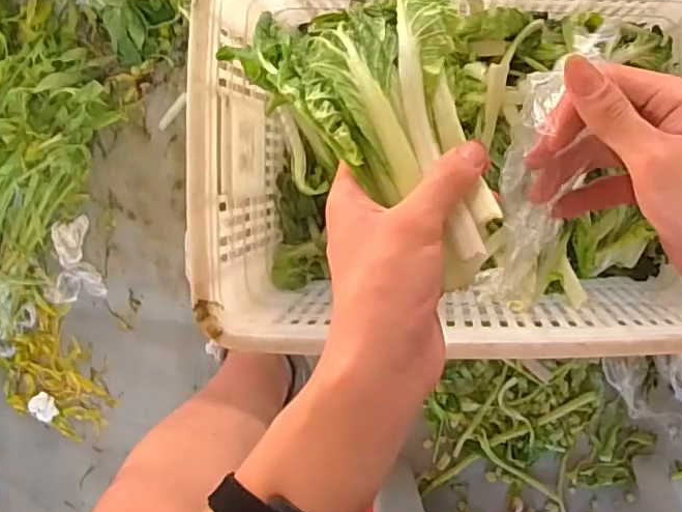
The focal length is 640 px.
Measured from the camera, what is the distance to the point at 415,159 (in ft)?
1.081

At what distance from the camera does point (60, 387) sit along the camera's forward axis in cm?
94.4

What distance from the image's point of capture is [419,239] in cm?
30.0

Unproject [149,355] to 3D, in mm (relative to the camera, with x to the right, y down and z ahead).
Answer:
(-289, 153, 918)

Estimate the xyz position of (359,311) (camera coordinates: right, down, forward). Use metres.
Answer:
(0.008, 0.025, 0.292)

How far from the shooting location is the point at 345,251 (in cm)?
31.4

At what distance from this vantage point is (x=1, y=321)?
2.979 feet

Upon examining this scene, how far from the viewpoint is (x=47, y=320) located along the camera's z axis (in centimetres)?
92.8

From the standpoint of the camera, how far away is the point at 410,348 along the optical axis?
0.969ft

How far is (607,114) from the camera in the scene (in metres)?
0.266

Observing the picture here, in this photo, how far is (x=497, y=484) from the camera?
0.851 metres
